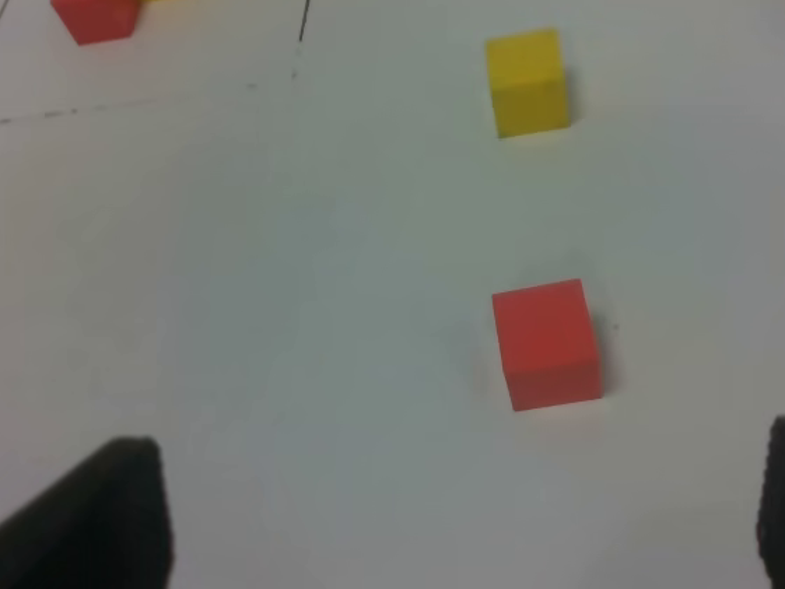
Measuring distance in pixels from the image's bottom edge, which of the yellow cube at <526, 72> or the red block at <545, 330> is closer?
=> the red block
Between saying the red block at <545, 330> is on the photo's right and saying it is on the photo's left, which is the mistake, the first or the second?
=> the second
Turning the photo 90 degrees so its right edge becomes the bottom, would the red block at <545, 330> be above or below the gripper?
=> below
